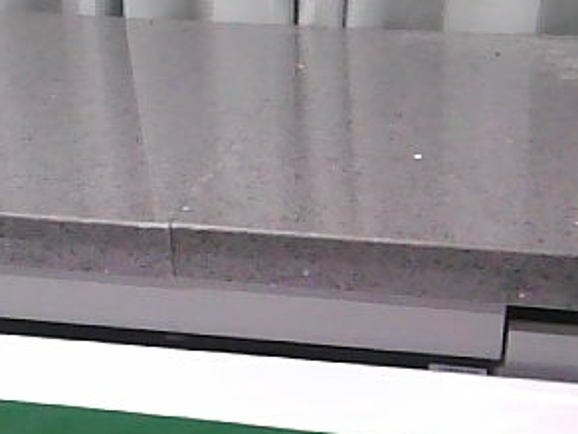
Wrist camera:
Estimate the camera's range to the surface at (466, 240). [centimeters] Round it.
61 centimeters
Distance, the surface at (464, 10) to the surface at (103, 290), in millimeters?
659 millimeters
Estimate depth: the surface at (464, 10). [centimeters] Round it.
117 centimeters
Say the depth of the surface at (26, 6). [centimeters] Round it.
131 centimeters
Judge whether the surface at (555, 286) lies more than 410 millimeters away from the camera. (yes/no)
yes
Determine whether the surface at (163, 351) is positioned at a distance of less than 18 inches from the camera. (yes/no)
no
